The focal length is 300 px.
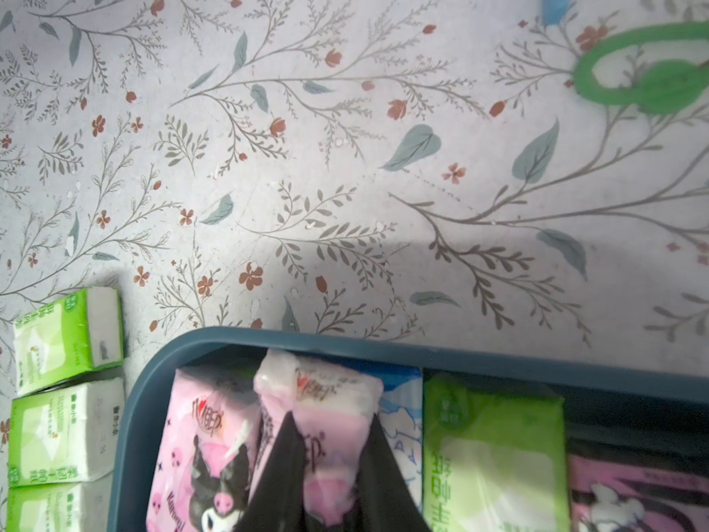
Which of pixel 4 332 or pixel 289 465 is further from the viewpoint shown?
pixel 4 332

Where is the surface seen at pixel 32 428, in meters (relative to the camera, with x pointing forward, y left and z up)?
(0.179, 0.212, -0.100)

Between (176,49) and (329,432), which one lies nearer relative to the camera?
(329,432)

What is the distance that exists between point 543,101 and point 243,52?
0.195 m

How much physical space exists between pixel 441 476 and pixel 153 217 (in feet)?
0.770

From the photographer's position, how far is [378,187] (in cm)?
17.4

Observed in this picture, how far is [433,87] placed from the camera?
0.568ft

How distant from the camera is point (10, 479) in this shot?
17.8 cm

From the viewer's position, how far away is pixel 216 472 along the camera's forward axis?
11.1 centimetres

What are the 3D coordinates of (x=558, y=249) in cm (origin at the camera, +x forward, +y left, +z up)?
(15.1, -9.7, 0.8)

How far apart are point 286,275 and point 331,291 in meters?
0.031

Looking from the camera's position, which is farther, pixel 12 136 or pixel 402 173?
pixel 12 136

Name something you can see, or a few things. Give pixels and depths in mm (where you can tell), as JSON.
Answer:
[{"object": "pocket tissues", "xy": [203, 429], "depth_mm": 115}, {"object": "storage box", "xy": [366, 347]}, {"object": "pink tissue pack", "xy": [319, 381]}]

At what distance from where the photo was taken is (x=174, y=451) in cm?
11.6

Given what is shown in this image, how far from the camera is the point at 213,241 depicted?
7.78 inches

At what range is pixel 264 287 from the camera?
186mm

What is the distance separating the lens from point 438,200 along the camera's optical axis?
166mm

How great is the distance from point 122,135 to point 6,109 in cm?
17.4
